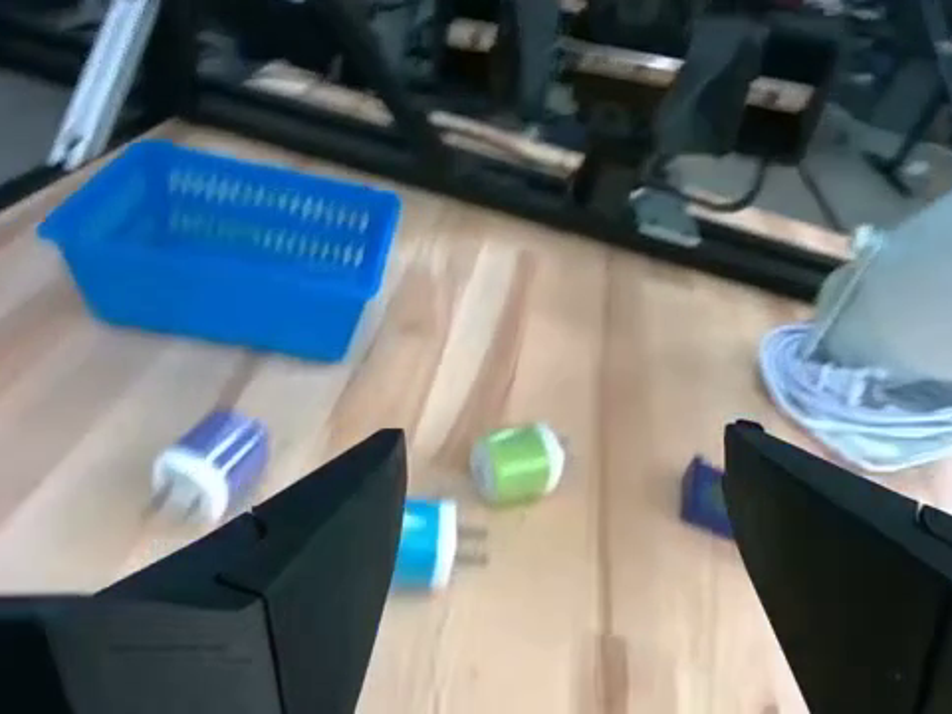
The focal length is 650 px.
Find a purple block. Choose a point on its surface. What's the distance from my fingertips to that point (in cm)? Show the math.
Where the fingertips would meet: pixel (581, 463), depth ≈ 10.9 cm
Purple block: pixel (705, 512), depth ≈ 32.1 cm
Forward = object depth - fingertip depth = 32.1 - 10.9 = 21.2 cm
Right of the fingertips ≈ 8.2 cm
Down from the fingertips ≈ 6.1 cm
Straight-line distance = sqrt(forward^2 + right^2 + down^2) = sqrt(21.2^2 + 8.2^2 + 6.1^2) = 23.5 cm
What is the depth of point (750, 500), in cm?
9.5
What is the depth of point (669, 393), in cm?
40.5
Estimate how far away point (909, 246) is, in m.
0.354
